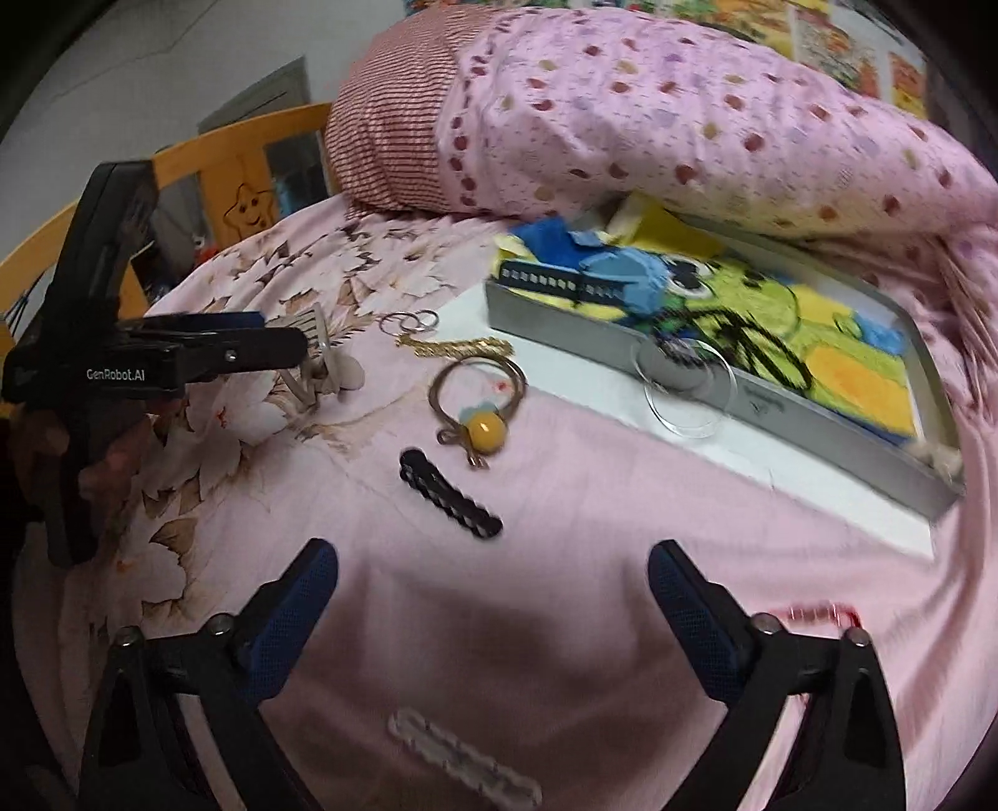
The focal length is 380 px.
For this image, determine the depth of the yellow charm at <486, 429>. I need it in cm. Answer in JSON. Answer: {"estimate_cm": 17.3}
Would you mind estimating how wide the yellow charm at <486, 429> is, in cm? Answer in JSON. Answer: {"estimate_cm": 1.8}
